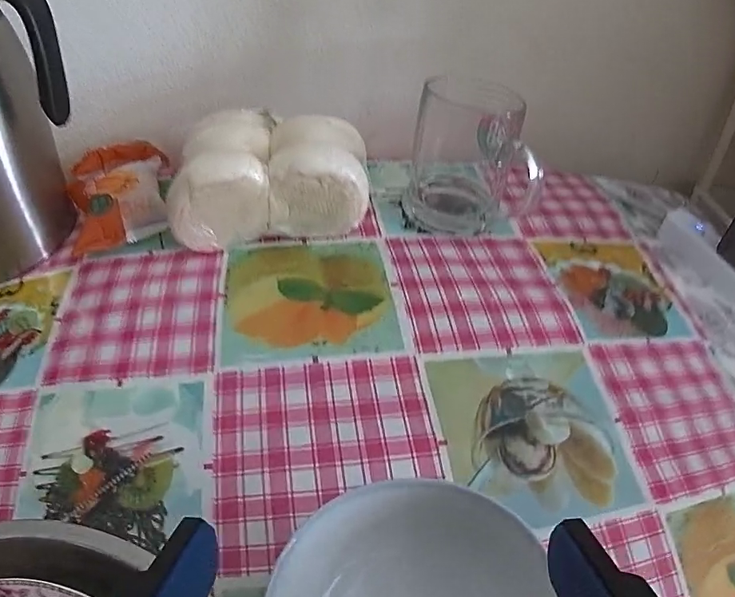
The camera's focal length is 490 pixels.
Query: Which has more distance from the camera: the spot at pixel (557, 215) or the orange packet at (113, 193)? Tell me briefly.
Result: The spot at pixel (557, 215) is further away.
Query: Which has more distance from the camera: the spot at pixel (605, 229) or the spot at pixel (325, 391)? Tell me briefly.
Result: The spot at pixel (605, 229) is further away.
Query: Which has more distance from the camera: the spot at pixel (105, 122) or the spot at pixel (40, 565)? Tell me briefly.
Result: The spot at pixel (105, 122) is further away.
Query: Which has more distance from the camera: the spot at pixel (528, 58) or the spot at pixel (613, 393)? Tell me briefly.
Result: The spot at pixel (528, 58) is further away.
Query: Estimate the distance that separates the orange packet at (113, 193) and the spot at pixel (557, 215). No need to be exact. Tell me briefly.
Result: Estimated: 388 mm.
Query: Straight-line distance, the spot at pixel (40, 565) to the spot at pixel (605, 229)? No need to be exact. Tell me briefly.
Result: My estimate is 495 mm.
